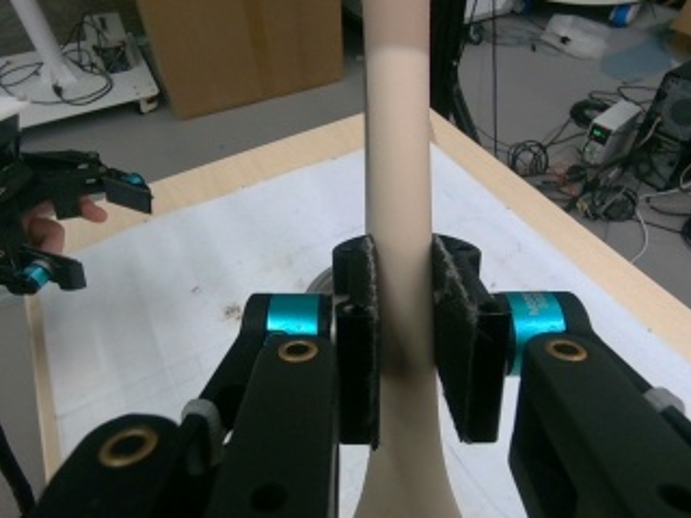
- Guess how far the surface at (610, 167) is from the lens.
(A) 3.22 metres
(B) 1.57 metres
- B
- Depth estimate for the surface at (502, 55), please.
(A) 0.61 metres
(B) 2.29 metres
(C) 1.47 metres
(D) 0.94 metres
- B
- Not the pixel distance, the real one: how far is the surface at (610, 167) from the surface at (614, 83)?
(A) 1.42 metres
(B) 0.76 metres
- B
- How far away does the surface at (506, 37) sit from the point where this was shot?
(A) 0.37 metres
(B) 2.40 metres
(C) 1.28 metres
(D) 0.68 metres
- B
- Which is further off, the surface at (122, 380) or the surface at (361, 212)?
(A) the surface at (122, 380)
(B) the surface at (361, 212)
- B
- Kindly provide the distance between the surface at (506, 37) and the surface at (361, 212).
(A) 1.25 metres
(B) 2.29 metres
- B
